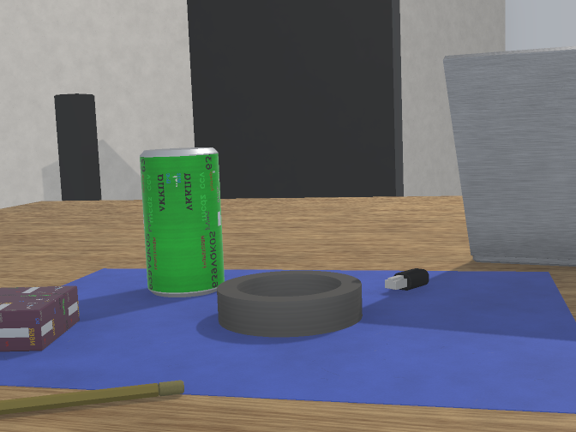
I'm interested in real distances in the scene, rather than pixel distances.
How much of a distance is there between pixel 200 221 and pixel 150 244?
47mm

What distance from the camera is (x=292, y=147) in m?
2.33

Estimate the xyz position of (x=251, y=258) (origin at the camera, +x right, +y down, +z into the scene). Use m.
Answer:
(-0.039, 0.045, 0.796)

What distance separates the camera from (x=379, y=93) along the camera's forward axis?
7.336 feet

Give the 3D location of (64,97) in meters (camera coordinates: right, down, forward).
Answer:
(-0.630, -0.335, 2.113)

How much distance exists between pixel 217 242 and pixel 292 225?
1.380 feet

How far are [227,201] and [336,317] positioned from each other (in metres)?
0.94

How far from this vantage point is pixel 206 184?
618 millimetres

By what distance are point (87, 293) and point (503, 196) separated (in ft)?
1.24

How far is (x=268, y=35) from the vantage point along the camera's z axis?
2.30 meters

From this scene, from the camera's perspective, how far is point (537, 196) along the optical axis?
660 millimetres

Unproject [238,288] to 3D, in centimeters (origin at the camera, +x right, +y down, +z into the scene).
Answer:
(-3.6, 5.3, 55.1)

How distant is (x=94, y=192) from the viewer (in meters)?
2.19

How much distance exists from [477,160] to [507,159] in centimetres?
2.6

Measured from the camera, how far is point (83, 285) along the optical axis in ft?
2.25

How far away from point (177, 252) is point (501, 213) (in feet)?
0.97

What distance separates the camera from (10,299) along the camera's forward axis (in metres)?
0.51

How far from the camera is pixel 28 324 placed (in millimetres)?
482
